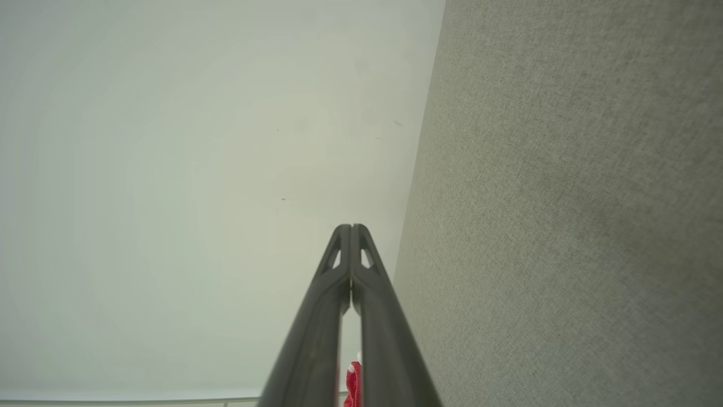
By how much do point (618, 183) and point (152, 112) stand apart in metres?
0.661

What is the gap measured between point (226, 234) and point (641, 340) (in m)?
0.689

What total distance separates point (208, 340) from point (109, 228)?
421 millimetres

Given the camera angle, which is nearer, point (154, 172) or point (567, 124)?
point (567, 124)

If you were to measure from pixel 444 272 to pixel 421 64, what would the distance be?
0.376m

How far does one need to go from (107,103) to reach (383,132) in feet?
1.714

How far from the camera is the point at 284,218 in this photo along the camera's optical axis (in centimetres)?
65.4

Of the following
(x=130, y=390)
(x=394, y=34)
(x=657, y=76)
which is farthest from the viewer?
(x=130, y=390)

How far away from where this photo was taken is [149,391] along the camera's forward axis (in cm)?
78.6

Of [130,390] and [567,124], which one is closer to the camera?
[567,124]

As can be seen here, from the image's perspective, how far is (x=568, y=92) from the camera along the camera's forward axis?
0.450ft

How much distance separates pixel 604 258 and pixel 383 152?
1.561ft

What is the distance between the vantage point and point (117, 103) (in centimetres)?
50.2

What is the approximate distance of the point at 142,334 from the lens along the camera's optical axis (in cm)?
78.3

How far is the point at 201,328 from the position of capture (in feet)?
2.609

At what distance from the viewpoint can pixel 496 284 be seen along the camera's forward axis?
0.631 feet

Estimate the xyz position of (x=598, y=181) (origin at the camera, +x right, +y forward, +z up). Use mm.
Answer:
(109, 123, 10)

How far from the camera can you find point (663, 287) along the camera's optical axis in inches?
3.87

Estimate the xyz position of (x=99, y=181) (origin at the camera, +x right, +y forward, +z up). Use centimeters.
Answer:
(-54.9, 57.3, 4.6)

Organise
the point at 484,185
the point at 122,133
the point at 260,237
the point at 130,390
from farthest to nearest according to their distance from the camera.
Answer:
the point at 130,390
the point at 260,237
the point at 122,133
the point at 484,185

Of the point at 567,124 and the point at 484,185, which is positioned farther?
the point at 484,185

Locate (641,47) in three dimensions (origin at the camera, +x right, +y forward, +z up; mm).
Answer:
(113, 103, 62)

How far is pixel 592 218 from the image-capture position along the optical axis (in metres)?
0.126
